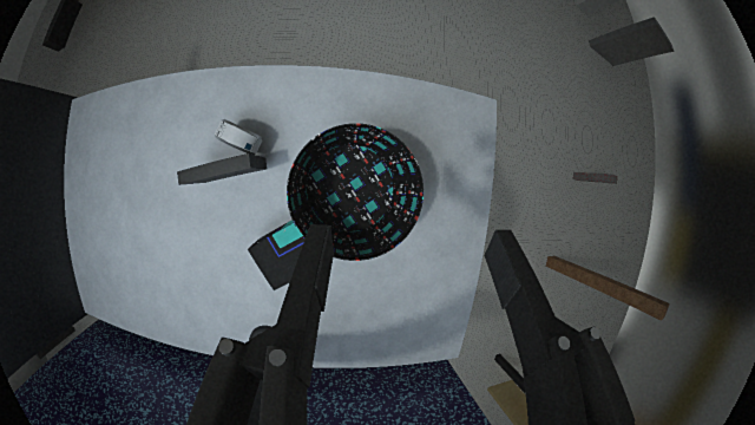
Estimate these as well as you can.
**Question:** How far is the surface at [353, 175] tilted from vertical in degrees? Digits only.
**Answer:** 90

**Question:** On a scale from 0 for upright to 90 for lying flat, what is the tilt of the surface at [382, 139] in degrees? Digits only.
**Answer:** 3

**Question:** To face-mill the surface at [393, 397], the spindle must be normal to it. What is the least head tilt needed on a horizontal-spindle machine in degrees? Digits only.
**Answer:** 0

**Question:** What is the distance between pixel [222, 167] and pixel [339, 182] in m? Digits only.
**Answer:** 0.210

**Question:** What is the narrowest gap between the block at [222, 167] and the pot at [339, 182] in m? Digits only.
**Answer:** 0.067

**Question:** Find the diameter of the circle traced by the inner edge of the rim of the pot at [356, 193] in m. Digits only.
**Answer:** 0.187

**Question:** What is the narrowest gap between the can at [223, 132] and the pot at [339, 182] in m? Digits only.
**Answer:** 0.089

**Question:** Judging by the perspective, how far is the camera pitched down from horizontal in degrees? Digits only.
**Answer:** 77

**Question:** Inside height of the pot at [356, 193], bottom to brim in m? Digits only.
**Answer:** 0.130

